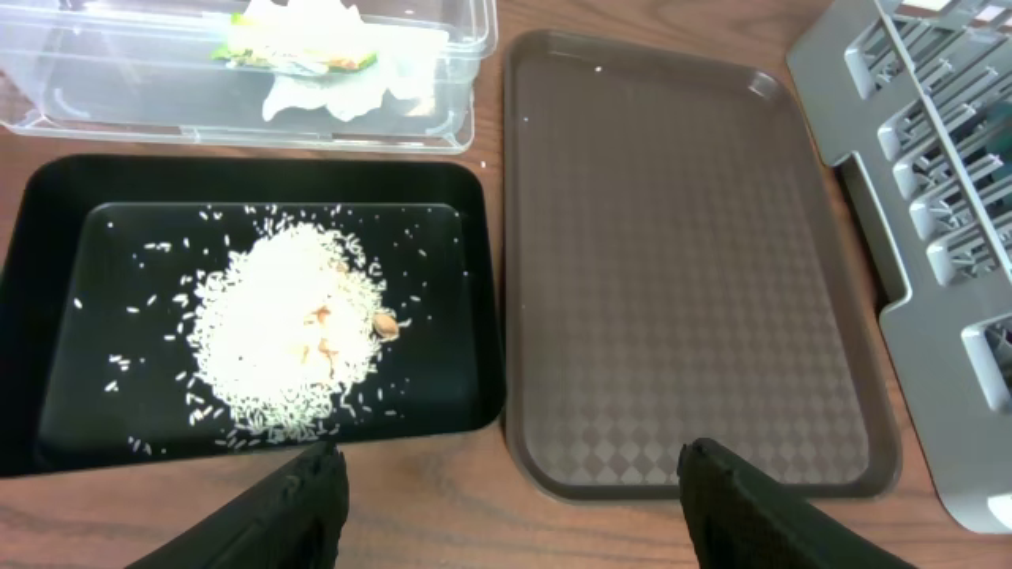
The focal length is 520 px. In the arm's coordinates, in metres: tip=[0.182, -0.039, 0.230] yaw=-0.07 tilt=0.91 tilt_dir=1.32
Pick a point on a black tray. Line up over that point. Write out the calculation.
Black tray: at (106, 204)
Going straight down, the gripper lands at: (416, 505)
Gap right in the image ≈ -0.220 m
Gap up in the image ≈ 0.179 m
Image right, in the arm's axes = (cos(yaw), sin(yaw)) = (cos(-0.07), sin(-0.07)) = (0.998, -0.070)
Image up, in the arm's axes = (-sin(yaw), cos(yaw)) = (0.070, 0.998)
Move = gap right × image right + gap up × image up = -0.220 × (0.998, -0.070) + 0.179 × (0.070, 0.998) = (-0.207, 0.194) m
Target = tip + move = (0.182, -0.039) + (-0.207, 0.194) = (-0.025, 0.155) m
Distance to move = √((-0.207)² + 0.194²) = 0.284 m
Lined up already (within 0.02 m)? 0.284 ≥ 0.02, so no
